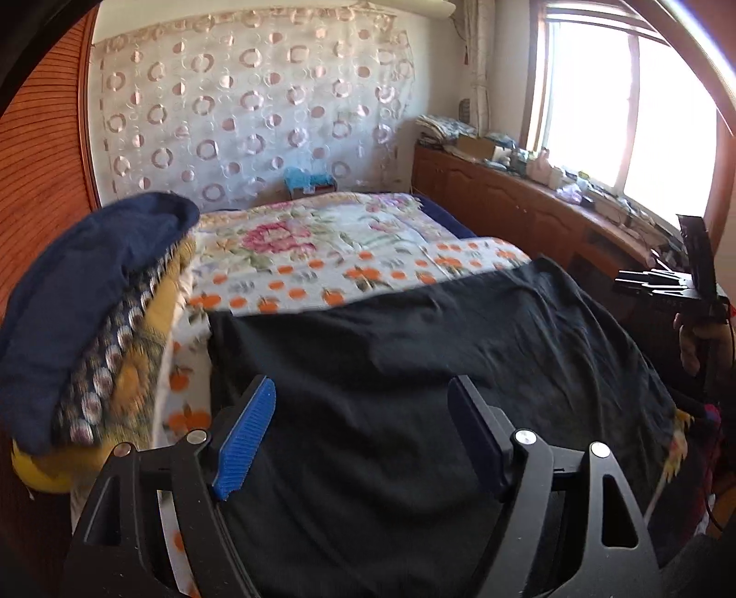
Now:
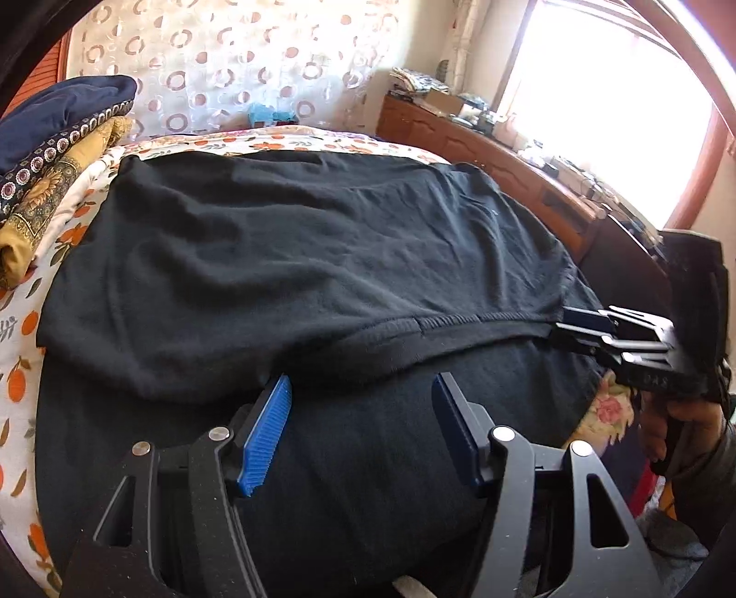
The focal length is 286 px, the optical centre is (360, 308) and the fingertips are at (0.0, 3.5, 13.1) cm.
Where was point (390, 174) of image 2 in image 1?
[497, 306]
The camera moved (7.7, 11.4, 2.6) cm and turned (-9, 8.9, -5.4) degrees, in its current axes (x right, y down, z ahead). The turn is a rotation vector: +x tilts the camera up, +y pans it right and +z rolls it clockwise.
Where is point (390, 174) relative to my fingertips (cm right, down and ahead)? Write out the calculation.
In image 1: (497, 306)
Lens distortion: too large to triangulate
Depth by eye ≈ 27.7 cm
Right of the camera ≈ 3.1 cm
Down from the camera ≈ -14.1 cm
From the fingertips = (right, down, depth) - fingertips = (3.1, -14.1, 27.7) - (0.0, 3.5, 13.1) = (3.1, -17.6, 14.6) cm
Is that point where the fingertips would close? no
